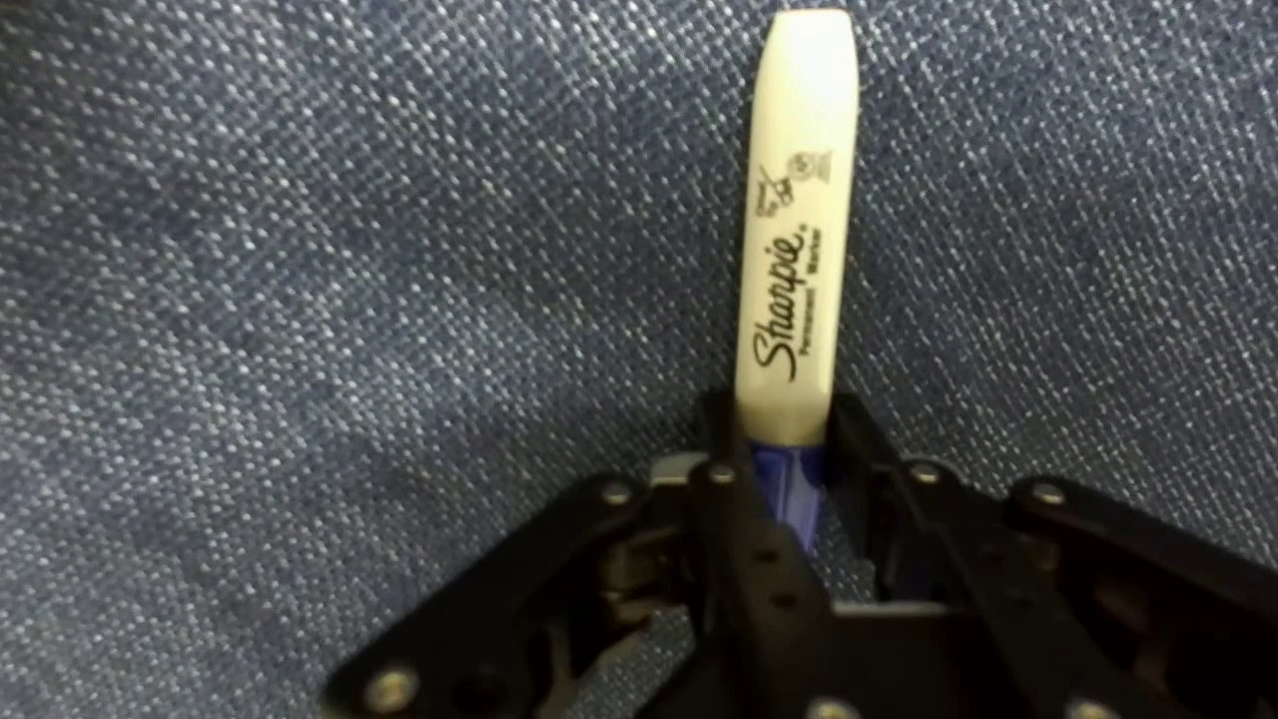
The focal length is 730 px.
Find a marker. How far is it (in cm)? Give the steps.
Location: (805, 86)
Endpoints: (743, 272), (840, 281)
Size in the image = √((840 - 743)² + (281 - 272)²) = 97 px
Actual size ≈ 2.0 cm
Depth = focal length × actual size / size in the image = 730 × 2.0 / 97 = 15.1 cm
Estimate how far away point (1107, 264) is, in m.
0.158
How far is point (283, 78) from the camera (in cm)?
14.9
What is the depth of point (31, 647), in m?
0.208
